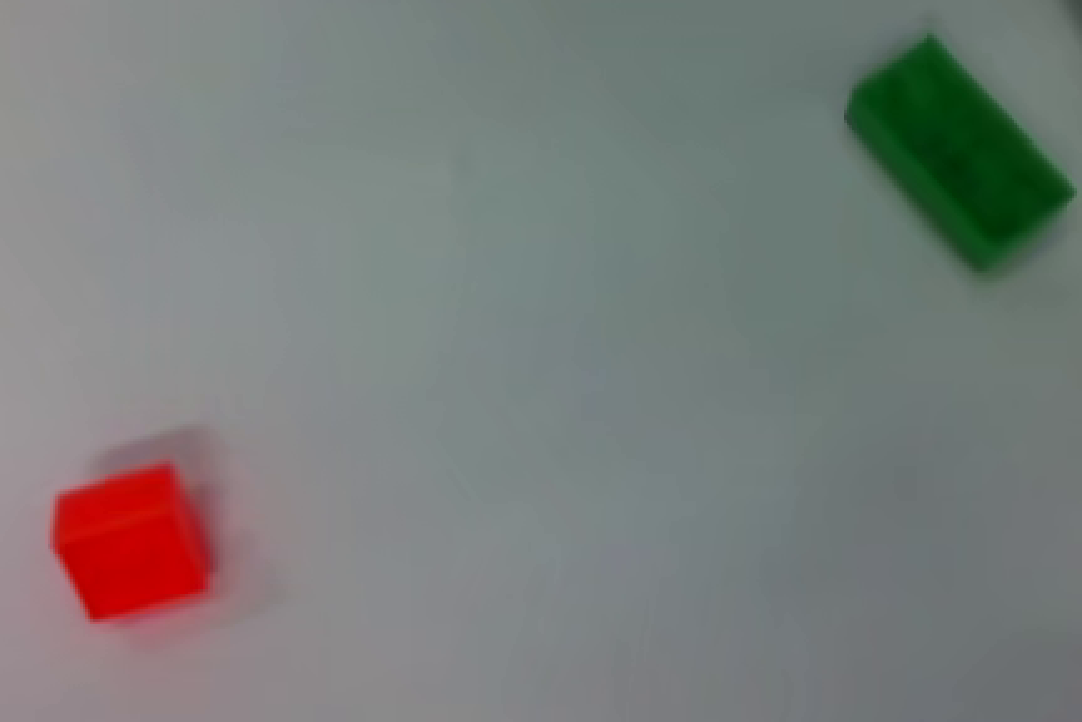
need width of the green block at (x=958, y=149)
(Unit: meters)
Around 0.019 m.
How far into the scene is the red block at (x=133, y=542), counting from the camera (meters)?
Around 0.198 m.
How long is the green block at (x=958, y=149) from one end to the other (meters)?
Around 0.033 m.
